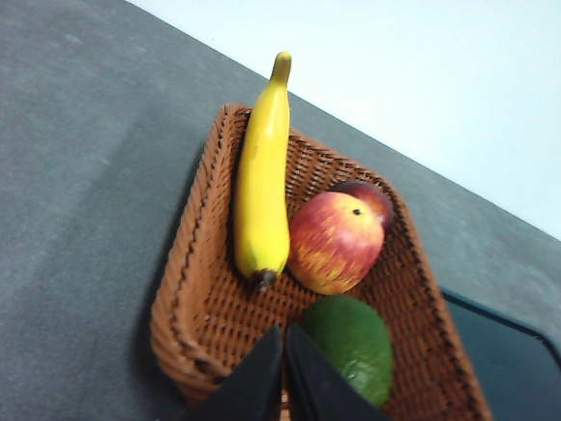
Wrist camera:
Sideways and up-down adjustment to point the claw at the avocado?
3.6 cm to the right and 6.6 cm down

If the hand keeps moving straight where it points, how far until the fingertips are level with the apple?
about 17.3 cm

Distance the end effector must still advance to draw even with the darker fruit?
about 24.8 cm

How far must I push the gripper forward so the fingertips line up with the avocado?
about 9.4 cm

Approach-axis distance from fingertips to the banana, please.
about 20.9 cm

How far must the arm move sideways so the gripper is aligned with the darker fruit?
7.0 cm to the right

